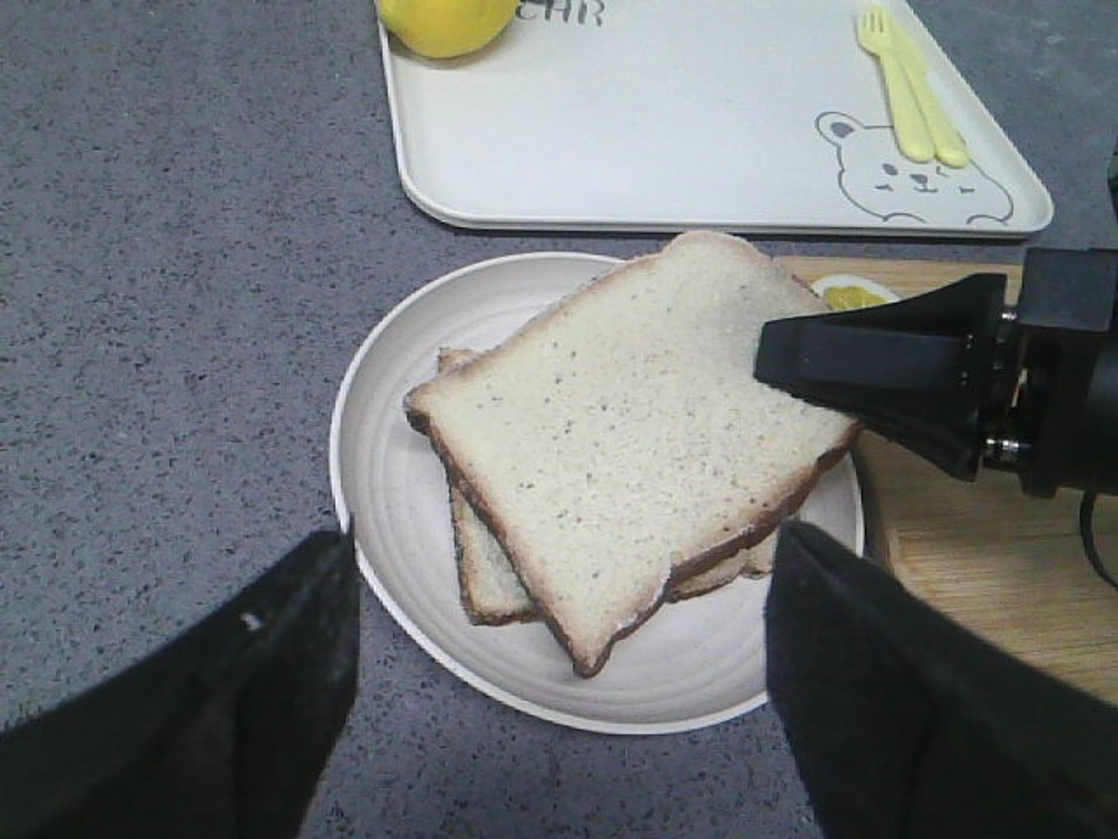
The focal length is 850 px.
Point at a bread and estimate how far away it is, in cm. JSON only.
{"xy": [621, 439], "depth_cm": 28.8}
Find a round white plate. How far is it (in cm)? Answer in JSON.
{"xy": [393, 422], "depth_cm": 32.5}
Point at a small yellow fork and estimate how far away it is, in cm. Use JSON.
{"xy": [907, 98], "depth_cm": 54.5}
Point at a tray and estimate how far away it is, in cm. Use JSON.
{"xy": [664, 123], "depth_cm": 48.8}
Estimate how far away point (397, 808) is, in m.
0.256
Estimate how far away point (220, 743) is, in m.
0.074
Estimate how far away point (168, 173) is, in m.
0.383
